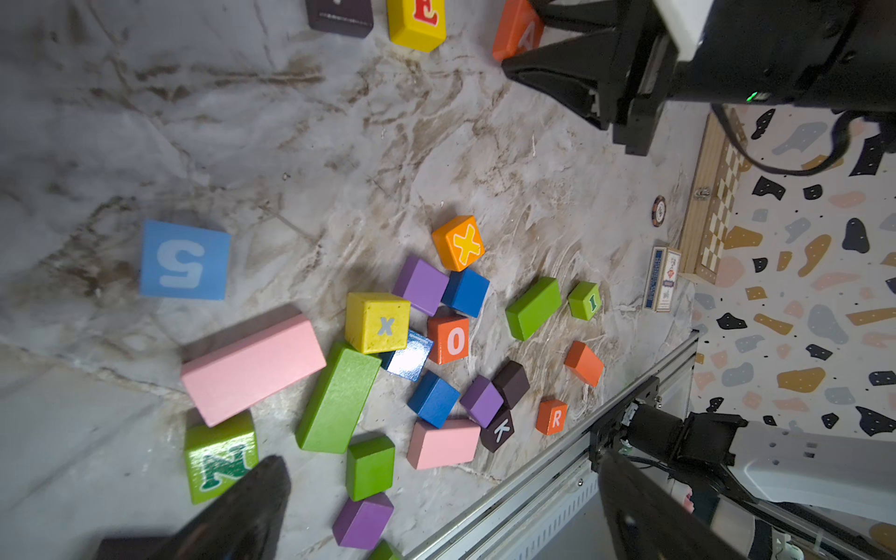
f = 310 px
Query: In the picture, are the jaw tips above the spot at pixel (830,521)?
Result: Yes.
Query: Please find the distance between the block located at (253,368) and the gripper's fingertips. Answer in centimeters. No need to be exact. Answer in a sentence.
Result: Right now, the block located at (253,368) is 12 centimetres from the gripper tips.
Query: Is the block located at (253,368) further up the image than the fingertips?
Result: Yes.
